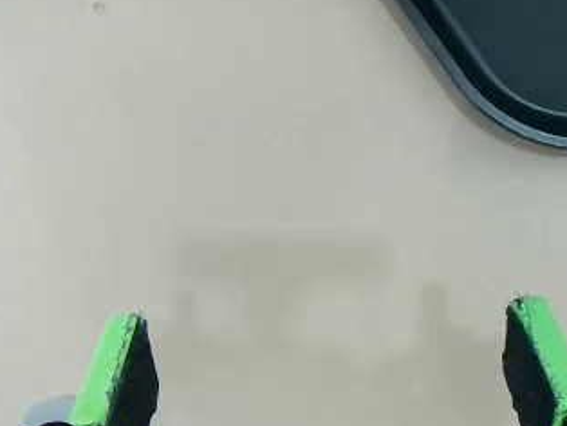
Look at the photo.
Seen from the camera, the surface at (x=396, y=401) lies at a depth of 9.8 in.
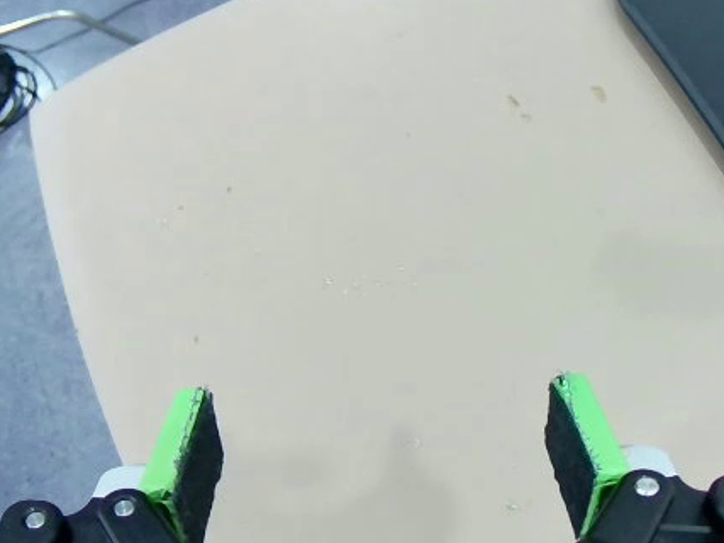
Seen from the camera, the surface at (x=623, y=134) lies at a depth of 14.6 in.
